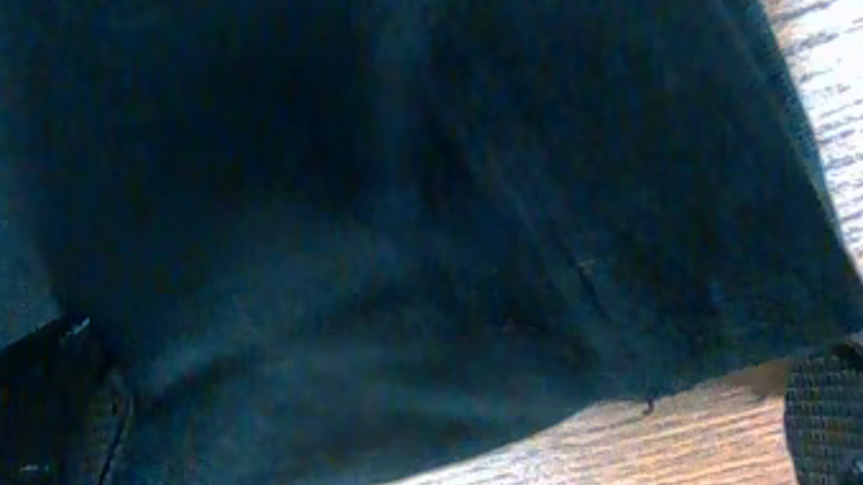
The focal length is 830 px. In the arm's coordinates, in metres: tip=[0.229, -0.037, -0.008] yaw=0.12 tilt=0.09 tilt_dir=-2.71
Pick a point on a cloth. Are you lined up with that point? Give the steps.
Cloth: at (205, 26)
Going straight down, the gripper lands at: (450, 422)
Offset right in the image ≈ -0.022 m
Offset up in the image ≈ 0.050 m
Image right, in the arm's axes = (cos(yaw), sin(yaw)) = (cos(0.12), sin(0.12)) = (0.993, 0.120)
Image up, in the arm's axes = (-sin(yaw), cos(yaw)) = (-0.120, 0.993)
Move = offset right * image right + offset up * image up = -0.022 * (0.993, 0.120) + 0.050 * (-0.120, 0.993) = (-0.028, 0.047) m
Target = tip + move = (0.229, -0.037) + (-0.028, 0.047) = (0.201, 0.010) m
Distance to move = sqrt((-0.028)^2 + 0.047^2) = 0.055 m
Lined up (within 0.02 m)? 0.055 >= 0.02, so no
